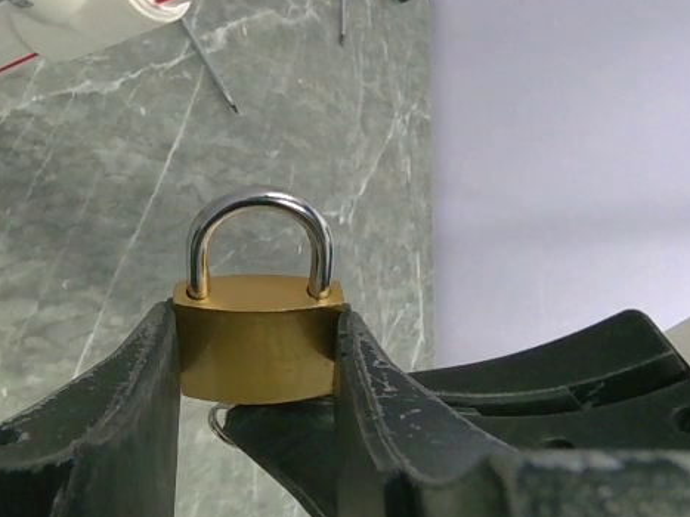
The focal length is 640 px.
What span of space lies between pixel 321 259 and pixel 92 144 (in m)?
0.303

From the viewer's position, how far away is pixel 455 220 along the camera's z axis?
2.711ft

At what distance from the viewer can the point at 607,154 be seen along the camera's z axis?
738 mm

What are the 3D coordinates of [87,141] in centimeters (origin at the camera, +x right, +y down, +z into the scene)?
(-15.9, -7.2, 38.0)

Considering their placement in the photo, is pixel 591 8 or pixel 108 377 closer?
pixel 108 377

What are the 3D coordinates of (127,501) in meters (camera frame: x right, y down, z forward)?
(-0.029, 0.032, 0.083)

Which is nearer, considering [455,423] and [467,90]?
[455,423]

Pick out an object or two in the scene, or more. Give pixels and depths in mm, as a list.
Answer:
- small brass padlock [259,349]: 131 mm

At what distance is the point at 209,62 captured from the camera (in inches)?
18.57

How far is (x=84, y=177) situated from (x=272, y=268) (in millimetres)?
184

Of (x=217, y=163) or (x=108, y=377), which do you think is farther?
(x=217, y=163)

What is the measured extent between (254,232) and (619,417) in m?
0.371

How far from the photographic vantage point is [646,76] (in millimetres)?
727

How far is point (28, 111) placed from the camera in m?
0.349

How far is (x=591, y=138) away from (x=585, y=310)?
198 millimetres

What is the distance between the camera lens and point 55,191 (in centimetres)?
35.9

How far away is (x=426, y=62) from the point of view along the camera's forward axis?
805 millimetres

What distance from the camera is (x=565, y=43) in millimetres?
781
